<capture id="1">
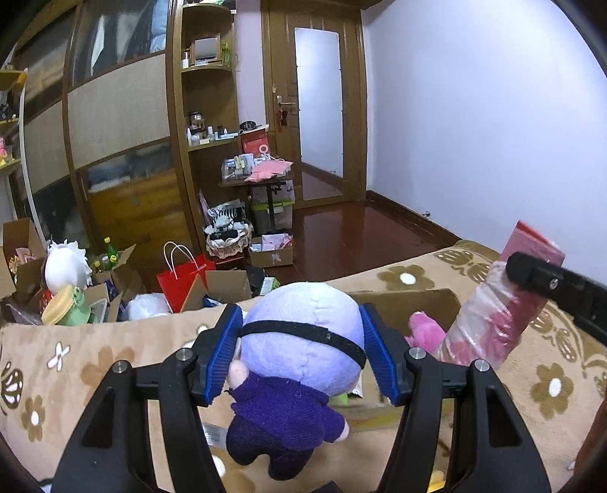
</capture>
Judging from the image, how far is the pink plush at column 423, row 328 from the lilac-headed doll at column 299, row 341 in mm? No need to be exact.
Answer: Between the pink plush at column 423, row 328 and the lilac-headed doll at column 299, row 341, the distance is 207 mm.
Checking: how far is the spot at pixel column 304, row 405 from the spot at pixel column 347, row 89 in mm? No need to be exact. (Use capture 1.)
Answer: The Euclidean distance from the spot at pixel column 304, row 405 to the spot at pixel column 347, row 89 measures 2190 mm.
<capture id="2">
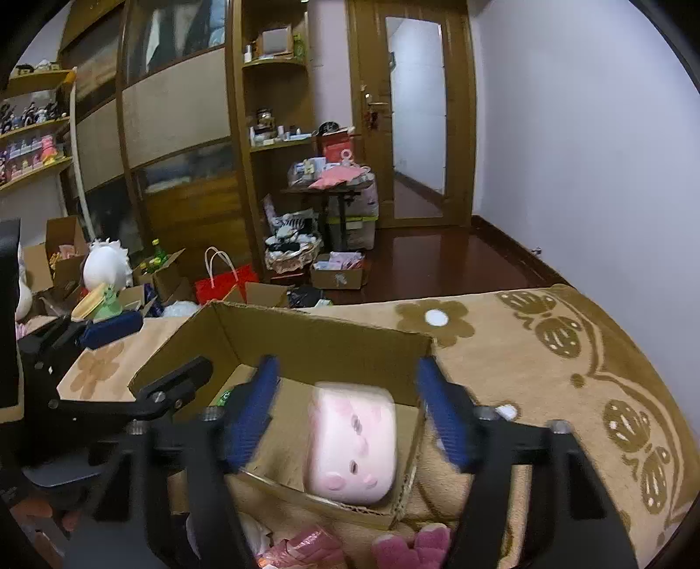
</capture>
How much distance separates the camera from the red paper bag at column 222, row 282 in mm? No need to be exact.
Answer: The red paper bag at column 222, row 282 lies at roughly 870 mm from the camera.
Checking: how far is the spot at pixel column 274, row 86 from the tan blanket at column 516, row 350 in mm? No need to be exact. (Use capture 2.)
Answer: The actual distance between the spot at pixel column 274, row 86 and the tan blanket at column 516, row 350 is close to 1534 mm.
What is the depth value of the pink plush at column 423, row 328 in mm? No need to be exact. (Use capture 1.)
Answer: The pink plush at column 423, row 328 has a depth from the camera of 230 mm.
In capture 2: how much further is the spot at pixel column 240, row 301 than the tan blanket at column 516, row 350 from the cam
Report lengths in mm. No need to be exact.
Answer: The depth of the spot at pixel column 240, row 301 exceeds that of the tan blanket at column 516, row 350 by 570 mm.
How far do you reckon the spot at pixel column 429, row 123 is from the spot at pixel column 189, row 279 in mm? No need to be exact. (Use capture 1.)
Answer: The Euclidean distance from the spot at pixel column 429, row 123 to the spot at pixel column 189, row 279 measures 1722 mm.
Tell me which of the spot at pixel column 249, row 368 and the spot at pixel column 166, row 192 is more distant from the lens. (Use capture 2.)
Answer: Of the spot at pixel column 249, row 368 and the spot at pixel column 166, row 192, the camera is farther from the spot at pixel column 166, row 192.
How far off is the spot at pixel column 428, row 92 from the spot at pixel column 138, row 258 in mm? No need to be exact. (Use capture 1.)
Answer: The spot at pixel column 138, row 258 and the spot at pixel column 428, row 92 are 2231 mm apart.
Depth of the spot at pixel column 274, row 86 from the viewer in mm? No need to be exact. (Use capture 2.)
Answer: By my estimate, the spot at pixel column 274, row 86 is 1094 mm from the camera.
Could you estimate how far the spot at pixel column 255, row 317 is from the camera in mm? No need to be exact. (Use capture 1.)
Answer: Seen from the camera, the spot at pixel column 255, row 317 lies at a depth of 108 mm.
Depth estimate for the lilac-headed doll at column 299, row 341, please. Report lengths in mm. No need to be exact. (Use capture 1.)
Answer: In camera coordinates, the lilac-headed doll at column 299, row 341 has a depth of 88 mm.
